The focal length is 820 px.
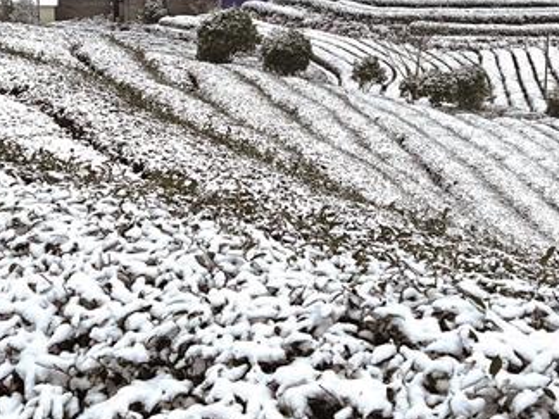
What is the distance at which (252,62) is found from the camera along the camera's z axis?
125 ft

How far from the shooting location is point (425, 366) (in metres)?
4.87

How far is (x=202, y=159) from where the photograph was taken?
45.5ft

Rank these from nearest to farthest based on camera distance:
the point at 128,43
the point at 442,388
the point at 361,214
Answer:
1. the point at 442,388
2. the point at 361,214
3. the point at 128,43

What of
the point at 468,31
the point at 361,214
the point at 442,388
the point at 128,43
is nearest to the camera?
the point at 442,388

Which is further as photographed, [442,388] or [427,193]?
[427,193]

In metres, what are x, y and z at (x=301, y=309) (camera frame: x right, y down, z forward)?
(0.13, 0.63, 5.47)

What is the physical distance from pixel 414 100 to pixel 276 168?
2164 centimetres

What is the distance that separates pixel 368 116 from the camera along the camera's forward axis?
27.9m

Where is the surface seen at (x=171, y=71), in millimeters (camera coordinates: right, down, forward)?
(-3715, -4751, 27857)

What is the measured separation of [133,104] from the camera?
794 inches

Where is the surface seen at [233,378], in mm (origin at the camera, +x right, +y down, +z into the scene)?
(-277, 979, 5023)

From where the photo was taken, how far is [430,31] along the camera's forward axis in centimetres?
5516

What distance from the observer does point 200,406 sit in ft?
16.0

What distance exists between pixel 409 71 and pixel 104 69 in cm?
2365

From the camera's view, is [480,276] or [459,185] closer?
[480,276]

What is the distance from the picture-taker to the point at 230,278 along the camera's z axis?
5.97m

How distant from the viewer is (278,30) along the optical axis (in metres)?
36.0

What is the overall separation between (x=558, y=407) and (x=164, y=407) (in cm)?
216

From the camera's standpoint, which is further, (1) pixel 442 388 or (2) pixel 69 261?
(2) pixel 69 261

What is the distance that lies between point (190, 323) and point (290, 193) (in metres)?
6.82

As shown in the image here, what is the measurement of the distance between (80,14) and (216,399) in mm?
62972

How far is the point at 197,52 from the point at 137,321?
3218cm
